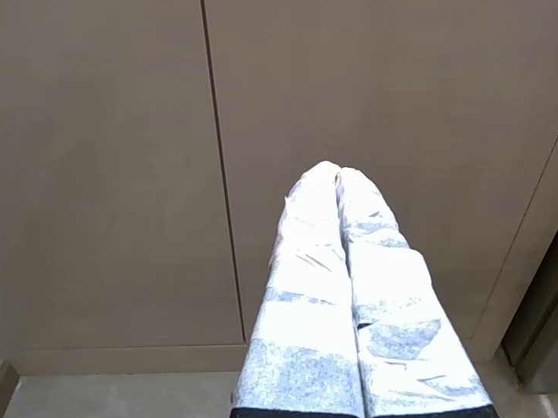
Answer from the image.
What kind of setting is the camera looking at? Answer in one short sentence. It is an indoor spot facing flat, brownish-beige panels that rise from a light-coloured floor.
Depth to the point at x=372, y=109, please. 25.7 in.
Kindly provide the distance between the beige cabinet doors at x=107, y=121 and the tiled floor at x=121, y=412. 27.0 in.
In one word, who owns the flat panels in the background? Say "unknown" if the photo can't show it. Unknown
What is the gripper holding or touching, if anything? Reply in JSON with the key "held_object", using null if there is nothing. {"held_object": null}
Are the camera and the point at x=458, y=280 less than 50 in apart? Yes.
Which is the closer of the two, the tiled floor at x=121, y=412 or the beige cabinet doors at x=107, y=121? The beige cabinet doors.
